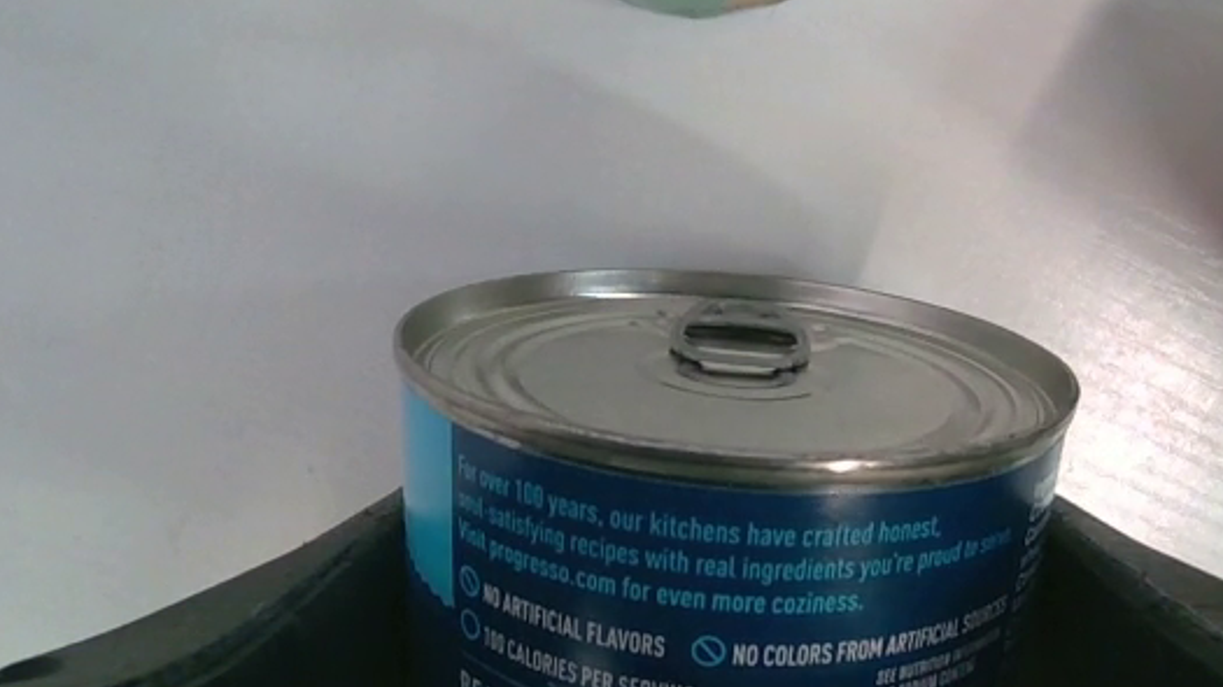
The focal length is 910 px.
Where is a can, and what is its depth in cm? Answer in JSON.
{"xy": [730, 515], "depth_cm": 8.0}
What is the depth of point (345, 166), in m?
0.16
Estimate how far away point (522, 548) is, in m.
0.09
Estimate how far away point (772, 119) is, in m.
0.15
